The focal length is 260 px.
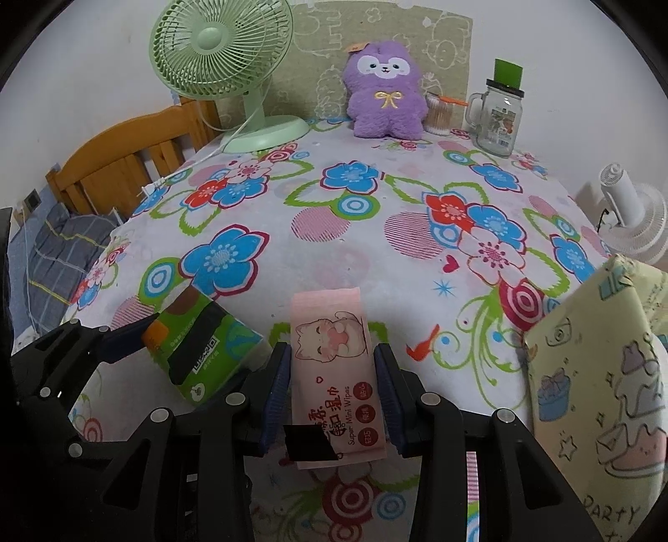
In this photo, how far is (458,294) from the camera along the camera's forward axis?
174 millimetres

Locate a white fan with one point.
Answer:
(635, 217)

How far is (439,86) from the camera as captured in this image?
1.238 ft

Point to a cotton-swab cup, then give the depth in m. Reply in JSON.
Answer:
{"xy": [439, 115], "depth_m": 0.367}

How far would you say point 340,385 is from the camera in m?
0.108

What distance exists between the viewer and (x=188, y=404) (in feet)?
0.438

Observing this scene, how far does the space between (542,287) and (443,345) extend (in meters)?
0.123

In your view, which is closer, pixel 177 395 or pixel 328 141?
pixel 177 395

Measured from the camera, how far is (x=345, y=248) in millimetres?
209

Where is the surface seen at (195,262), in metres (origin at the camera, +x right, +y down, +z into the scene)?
(-0.125, -0.021, 0.211)

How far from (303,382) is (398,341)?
71 millimetres

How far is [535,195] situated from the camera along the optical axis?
267 millimetres

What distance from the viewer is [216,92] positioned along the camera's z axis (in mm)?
268

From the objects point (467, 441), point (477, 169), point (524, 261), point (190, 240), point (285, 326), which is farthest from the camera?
point (477, 169)

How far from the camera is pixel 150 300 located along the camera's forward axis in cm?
18.7

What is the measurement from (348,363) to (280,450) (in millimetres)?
65

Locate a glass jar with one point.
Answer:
[499, 117]

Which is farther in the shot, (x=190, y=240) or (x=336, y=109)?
(x=336, y=109)

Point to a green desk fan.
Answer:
[226, 63]

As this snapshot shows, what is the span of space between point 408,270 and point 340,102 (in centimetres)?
45.6

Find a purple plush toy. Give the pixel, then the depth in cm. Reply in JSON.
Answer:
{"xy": [386, 98], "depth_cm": 32.5}

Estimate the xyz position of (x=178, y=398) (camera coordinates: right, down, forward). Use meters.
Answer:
(-0.101, 0.074, 0.135)

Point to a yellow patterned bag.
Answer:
[601, 375]
